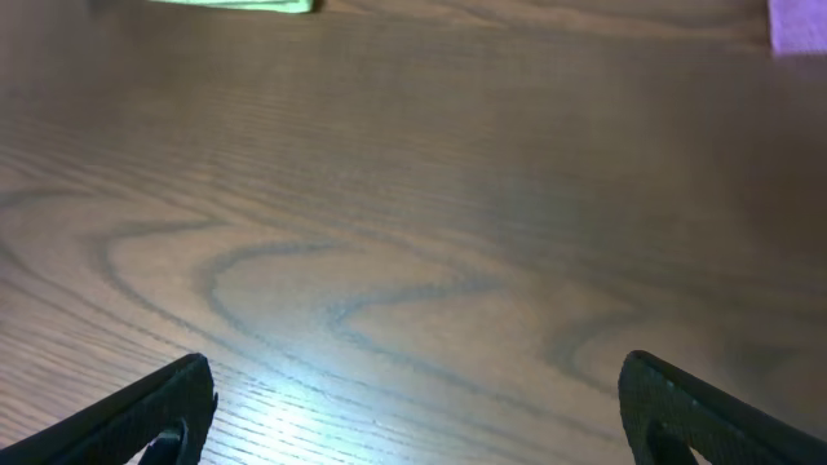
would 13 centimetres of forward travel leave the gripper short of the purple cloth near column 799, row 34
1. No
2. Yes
2.
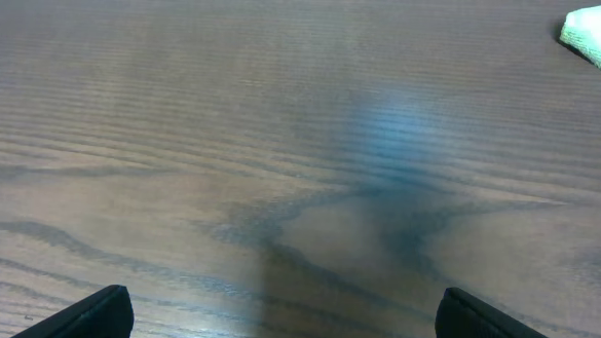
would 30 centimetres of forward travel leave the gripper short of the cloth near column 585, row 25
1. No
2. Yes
1.
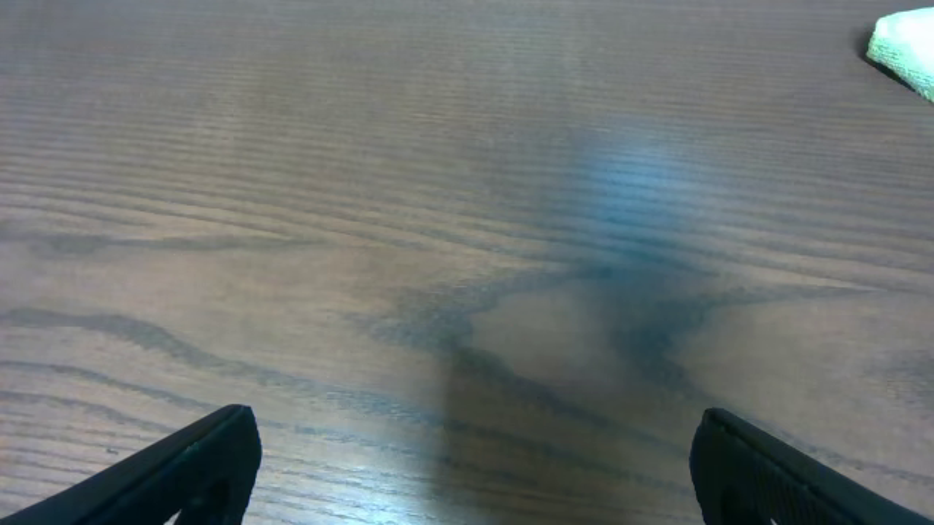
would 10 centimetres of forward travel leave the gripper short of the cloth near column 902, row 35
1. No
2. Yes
2.
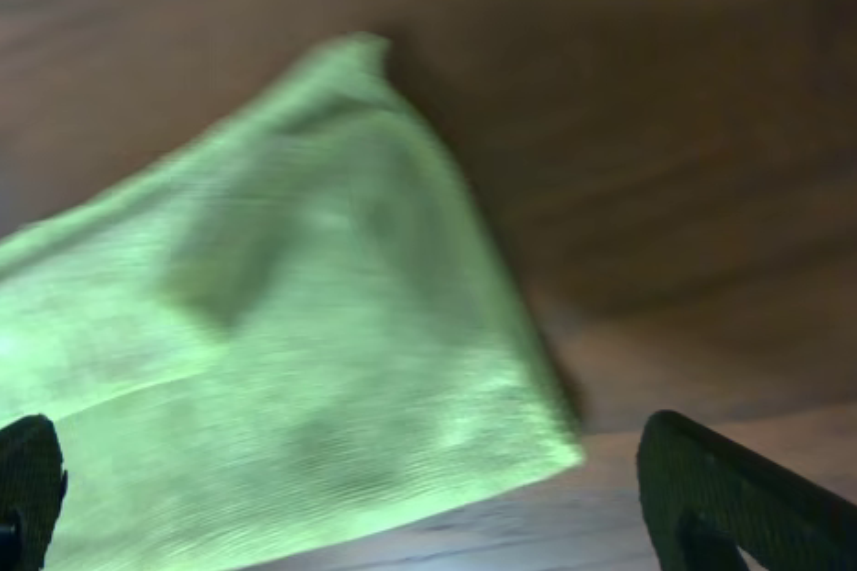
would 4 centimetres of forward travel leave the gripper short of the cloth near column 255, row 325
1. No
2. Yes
2.
